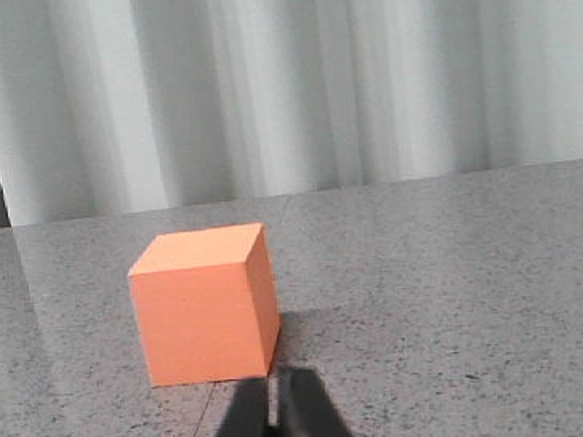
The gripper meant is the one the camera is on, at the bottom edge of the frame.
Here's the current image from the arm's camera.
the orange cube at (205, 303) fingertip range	0.27 m
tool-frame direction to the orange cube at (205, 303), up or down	down
